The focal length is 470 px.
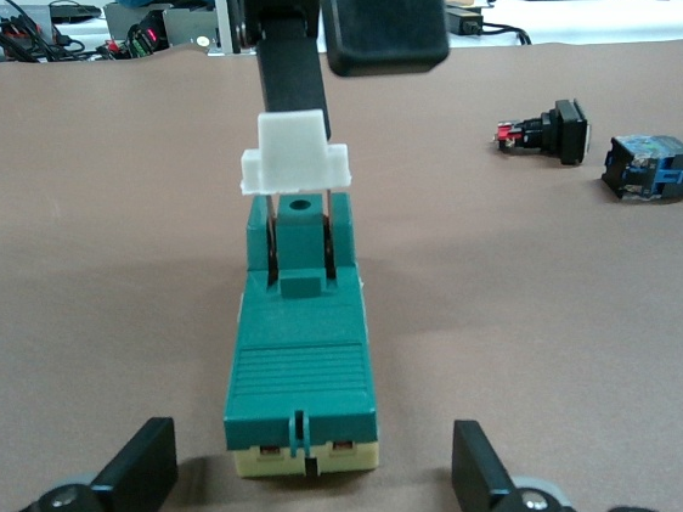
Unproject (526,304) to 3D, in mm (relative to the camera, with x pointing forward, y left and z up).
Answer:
(211, -83, -22)

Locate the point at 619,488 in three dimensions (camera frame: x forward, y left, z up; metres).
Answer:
(0.139, -0.084, -0.070)

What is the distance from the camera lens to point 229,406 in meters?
0.130

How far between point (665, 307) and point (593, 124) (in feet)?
0.834

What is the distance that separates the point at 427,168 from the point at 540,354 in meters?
0.183

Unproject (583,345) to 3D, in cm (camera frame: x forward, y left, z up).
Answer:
(18.9, -9.8, -3.7)

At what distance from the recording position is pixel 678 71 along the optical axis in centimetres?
56.3

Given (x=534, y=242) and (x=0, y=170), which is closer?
(x=534, y=242)

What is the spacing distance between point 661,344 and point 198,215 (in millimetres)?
242

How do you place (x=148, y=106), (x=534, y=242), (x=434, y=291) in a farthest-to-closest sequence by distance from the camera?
1. (x=148, y=106)
2. (x=534, y=242)
3. (x=434, y=291)

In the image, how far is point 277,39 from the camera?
0.177 m

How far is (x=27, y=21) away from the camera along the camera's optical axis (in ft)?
2.335

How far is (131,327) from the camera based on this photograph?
0.660 feet

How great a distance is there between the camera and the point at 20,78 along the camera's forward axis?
0.569 m

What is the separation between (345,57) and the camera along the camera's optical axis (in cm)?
12.5

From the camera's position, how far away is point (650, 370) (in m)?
0.177

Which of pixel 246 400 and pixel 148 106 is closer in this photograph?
pixel 246 400

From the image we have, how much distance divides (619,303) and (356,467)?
0.479 feet

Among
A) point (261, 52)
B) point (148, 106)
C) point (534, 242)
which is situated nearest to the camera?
point (261, 52)

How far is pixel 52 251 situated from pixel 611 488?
27.2 centimetres

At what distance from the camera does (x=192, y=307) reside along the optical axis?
0.697 feet

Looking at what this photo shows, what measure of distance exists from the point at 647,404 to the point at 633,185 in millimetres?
175

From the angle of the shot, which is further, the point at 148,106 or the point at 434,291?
the point at 148,106
